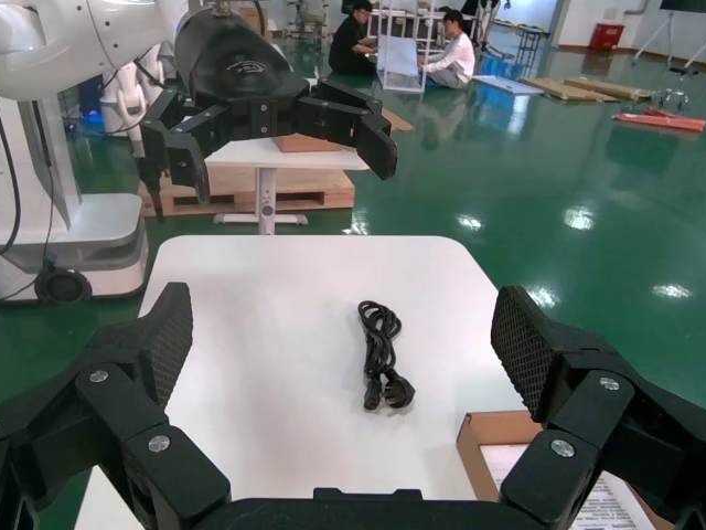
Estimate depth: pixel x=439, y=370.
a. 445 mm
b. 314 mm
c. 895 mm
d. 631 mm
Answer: d
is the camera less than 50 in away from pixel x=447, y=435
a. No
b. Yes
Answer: b
